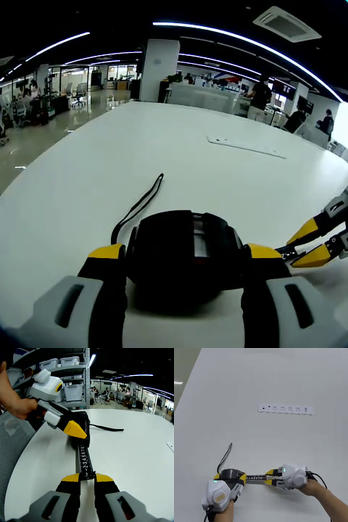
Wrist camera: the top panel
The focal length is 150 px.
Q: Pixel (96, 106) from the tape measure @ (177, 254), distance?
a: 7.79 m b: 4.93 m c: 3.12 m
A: b
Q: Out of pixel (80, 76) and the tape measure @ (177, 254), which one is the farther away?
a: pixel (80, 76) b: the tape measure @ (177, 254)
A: a
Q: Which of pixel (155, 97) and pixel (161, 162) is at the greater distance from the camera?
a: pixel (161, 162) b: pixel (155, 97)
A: b
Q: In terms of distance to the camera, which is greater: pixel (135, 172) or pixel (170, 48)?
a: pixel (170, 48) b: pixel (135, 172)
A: a
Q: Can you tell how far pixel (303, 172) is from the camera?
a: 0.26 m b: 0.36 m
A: b
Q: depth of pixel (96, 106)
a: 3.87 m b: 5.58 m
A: a
